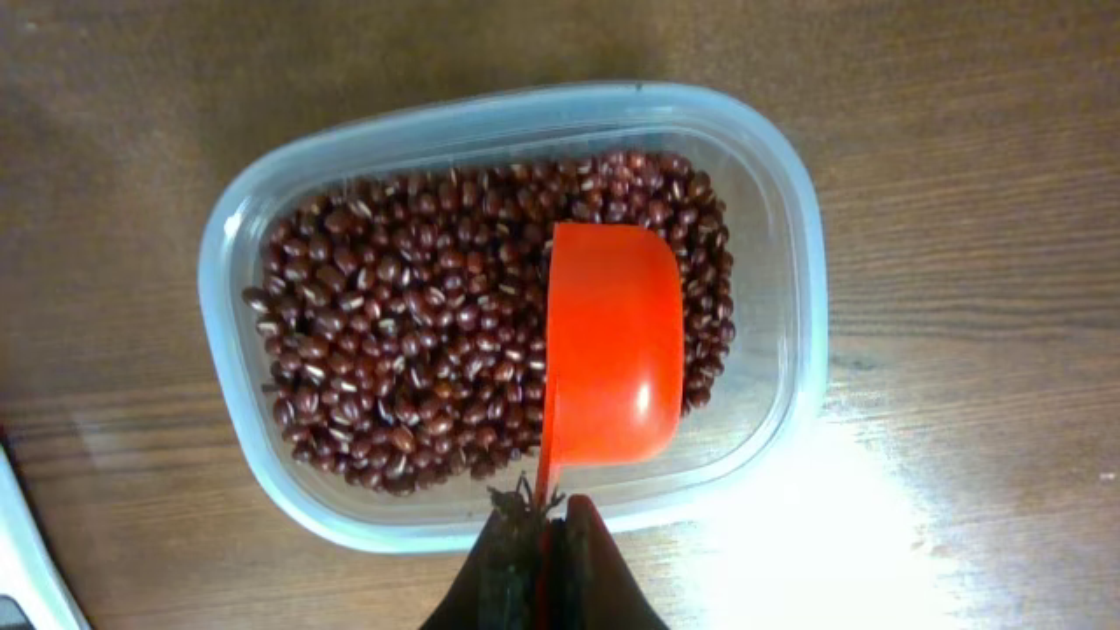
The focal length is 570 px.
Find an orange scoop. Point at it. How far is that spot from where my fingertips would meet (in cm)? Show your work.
Where the fingertips would meet: pixel (553, 522), depth ≈ 9.5 cm
Orange scoop: pixel (616, 317), depth ≈ 12.6 cm
Forward = object depth - fingertip depth = 12.6 - 9.5 = 3.1 cm
Right of the fingertips ≈ 1.4 cm
Down from the fingertips ≈ -3.4 cm
Total distance = sqrt(forward^2 + right^2 + down^2) = sqrt(3.1^2 + 1.4^2 + (-3.4)^2) = 4.8 cm
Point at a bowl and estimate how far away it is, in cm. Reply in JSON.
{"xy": [566, 121], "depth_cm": 14.1}
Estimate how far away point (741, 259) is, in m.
0.184
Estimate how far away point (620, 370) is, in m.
0.124
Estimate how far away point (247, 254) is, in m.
0.148
